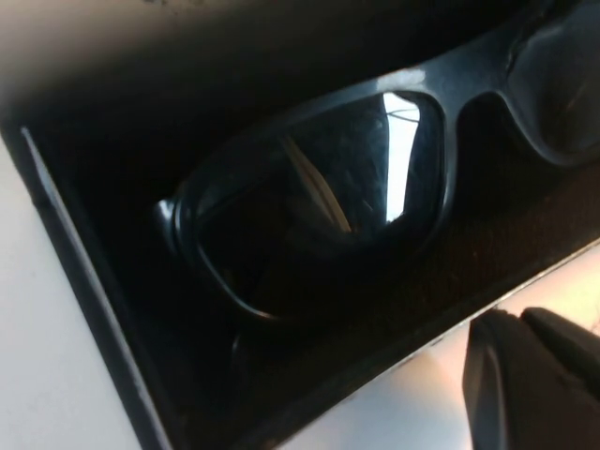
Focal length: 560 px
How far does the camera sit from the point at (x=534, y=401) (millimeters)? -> Maybe 78 mm.
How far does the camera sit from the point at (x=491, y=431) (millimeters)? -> Maybe 97 mm.
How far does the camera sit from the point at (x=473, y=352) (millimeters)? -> Maybe 110 mm.
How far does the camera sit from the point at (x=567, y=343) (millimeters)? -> Maybe 95 mm.
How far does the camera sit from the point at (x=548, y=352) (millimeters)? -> Maybe 93 mm.
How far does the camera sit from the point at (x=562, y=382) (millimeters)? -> Maybe 83 mm.
